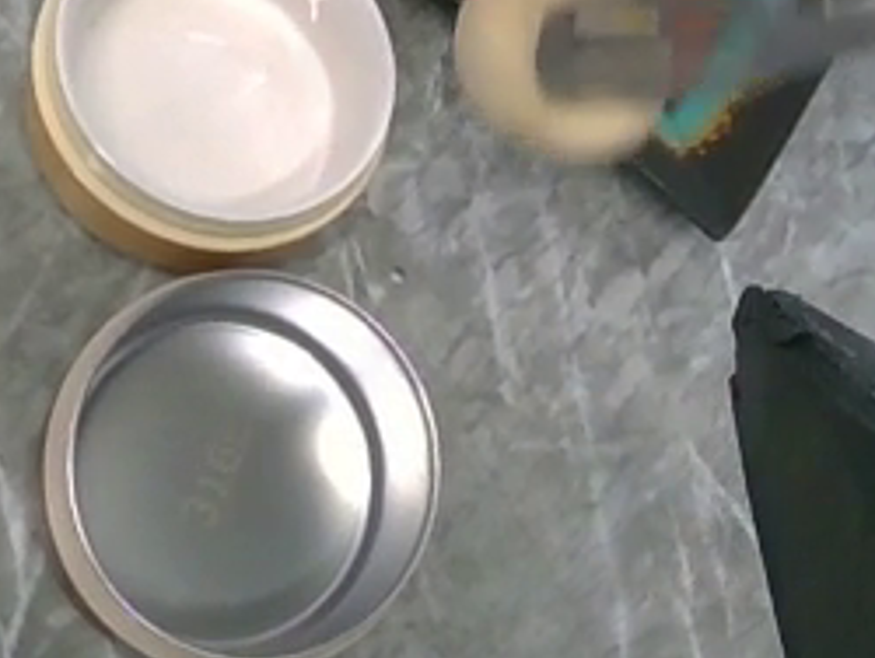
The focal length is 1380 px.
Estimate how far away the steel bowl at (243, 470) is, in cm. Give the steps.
Real size ~ 11.3 cm
Edge pixels: (47, 476), (435, 476)
Apparent size = 435 - 47 = 388 px
Distance = focal length * real size / apparent size = 1380 * 11.3 / 388 = 40.2 cm
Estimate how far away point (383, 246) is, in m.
0.485
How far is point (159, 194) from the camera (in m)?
0.408
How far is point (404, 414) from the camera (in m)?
0.415
